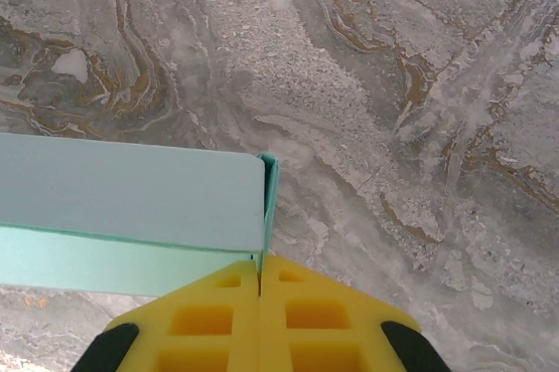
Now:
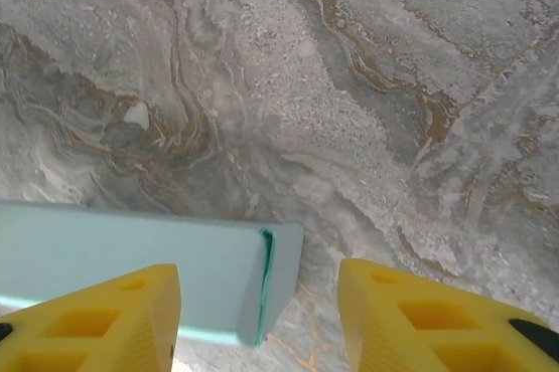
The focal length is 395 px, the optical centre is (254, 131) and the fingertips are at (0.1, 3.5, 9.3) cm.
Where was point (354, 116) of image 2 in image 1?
[333, 76]
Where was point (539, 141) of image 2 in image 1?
[507, 107]
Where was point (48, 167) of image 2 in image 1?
out of view
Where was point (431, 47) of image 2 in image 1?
[408, 10]
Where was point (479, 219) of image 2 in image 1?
[458, 183]
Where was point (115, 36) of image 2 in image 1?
out of view
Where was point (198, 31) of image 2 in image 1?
out of view
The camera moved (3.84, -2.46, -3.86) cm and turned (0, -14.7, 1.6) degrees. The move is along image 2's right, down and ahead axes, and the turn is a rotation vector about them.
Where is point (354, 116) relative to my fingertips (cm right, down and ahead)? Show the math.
In image 1: (333, 76)
Lens distortion: small
Corrected for the turn = (333, 76) rotated by (0, 14.7, -1.6) degrees = (445, 67)
Shift in x = 445 - 354 = 91 px
Pixels from centre = 445 - 254 = 191 px
Depth = (focal length * move right - pixels from centre * move ahead) / shift = (395 * 3.84 - 191 * (-3.86)) / 91 = (1516.8 - (-737.26)) / 91 = 2254.06 / 91 = 24.8 cm
Right of the camera = (x - centre x) * depth / focal length = (354 - 254) * 24.8 / 395 = 6.3 cm
Down from the camera = (y - centre y) * depth / focal length = (116 - 131) * 24.8 / 395 = -0.9 cm
Offset = (right, down, depth) - fingertips = (6.3, -0.9, 24.8) - (0.1, 3.5, 9.3) = (6.2, -4.4, 15.5) cm
Would the fingertips close on that exact spot? no
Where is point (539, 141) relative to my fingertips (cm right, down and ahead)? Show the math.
In image 1: (507, 107)
Lens distortion: small
Corrected for the turn = (507, 107) rotated by (0, 14.7, -1.6) degrees = (682, 91)
Shift in x = 682 - 539 = 143 px
Pixels from centre = 682 - 254 = 428 px
Depth = (focal length * move right - pixels from centre * move ahead) / shift = (395 * 3.84 - 428 * (-3.86)) / 143 = (1516.8 - (-1652.08)) / 143 = 3168.88 / 143 = 22.2 cm
Right of the camera ~ 16.3 cm
Down from the camera ~ 0.6 cm
Offset = (right, down, depth) - fingertips = (16.3, 0.6, 22.2) - (0.1, 3.5, 9.3) = (16.2, -2.9, 12.9) cm
Would the fingertips close on that exact spot? no
